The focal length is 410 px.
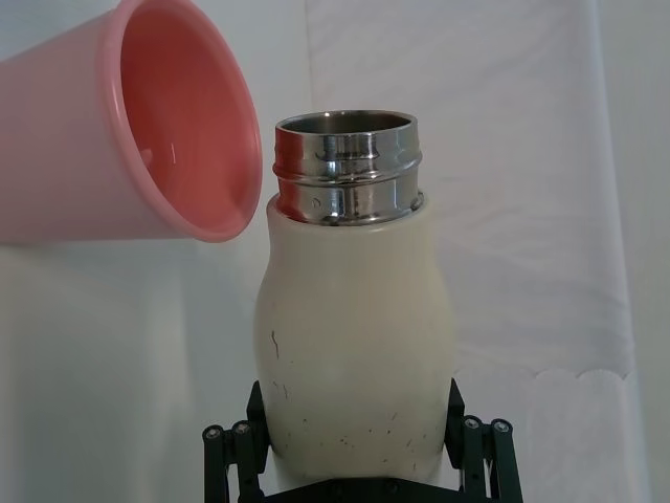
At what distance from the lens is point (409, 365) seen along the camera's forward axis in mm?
119

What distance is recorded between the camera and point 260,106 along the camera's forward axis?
0.34 metres

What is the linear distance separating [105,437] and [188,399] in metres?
0.06

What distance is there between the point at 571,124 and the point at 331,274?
37.9 cm

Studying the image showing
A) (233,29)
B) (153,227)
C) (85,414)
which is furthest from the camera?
(233,29)

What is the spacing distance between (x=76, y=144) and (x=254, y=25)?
0.31 m

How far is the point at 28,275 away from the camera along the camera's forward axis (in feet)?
0.47

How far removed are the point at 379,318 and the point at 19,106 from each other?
0.10 m

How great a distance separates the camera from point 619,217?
0.39m

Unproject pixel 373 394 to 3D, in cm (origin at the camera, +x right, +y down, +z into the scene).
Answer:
(1.0, 4.0, 11.9)

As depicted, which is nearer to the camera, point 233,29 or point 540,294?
point 233,29

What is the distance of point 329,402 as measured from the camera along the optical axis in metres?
0.12

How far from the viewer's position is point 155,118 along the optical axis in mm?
140

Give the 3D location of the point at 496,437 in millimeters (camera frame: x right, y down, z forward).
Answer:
(55, 62, 142)

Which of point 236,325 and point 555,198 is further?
point 555,198

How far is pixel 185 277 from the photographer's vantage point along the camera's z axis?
0.750 feet

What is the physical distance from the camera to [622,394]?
380 millimetres

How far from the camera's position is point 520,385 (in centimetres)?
40.4

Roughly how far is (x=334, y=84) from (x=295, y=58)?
52mm

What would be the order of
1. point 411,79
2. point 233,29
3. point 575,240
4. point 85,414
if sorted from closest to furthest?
point 85,414, point 233,29, point 575,240, point 411,79

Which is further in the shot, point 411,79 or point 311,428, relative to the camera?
point 411,79

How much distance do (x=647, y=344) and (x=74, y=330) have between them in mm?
486

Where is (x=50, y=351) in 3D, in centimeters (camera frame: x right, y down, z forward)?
(-10.5, 3.4, 15.0)
